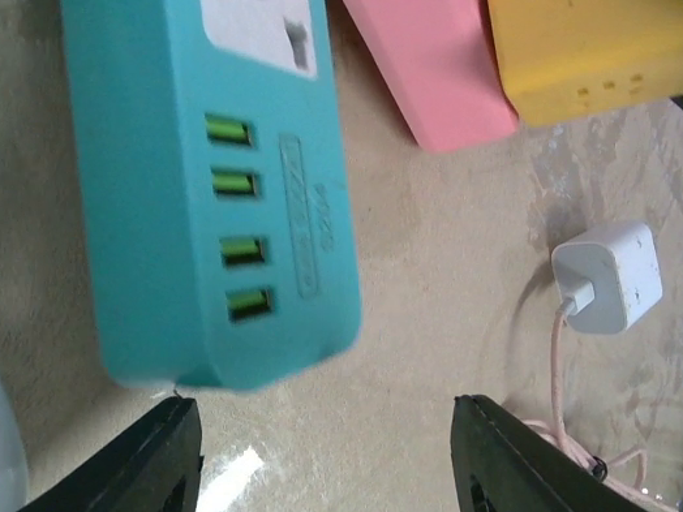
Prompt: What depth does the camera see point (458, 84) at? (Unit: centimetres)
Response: 14.4cm.

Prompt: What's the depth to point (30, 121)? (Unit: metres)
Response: 0.103m.

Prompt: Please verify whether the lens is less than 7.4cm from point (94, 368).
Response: No.

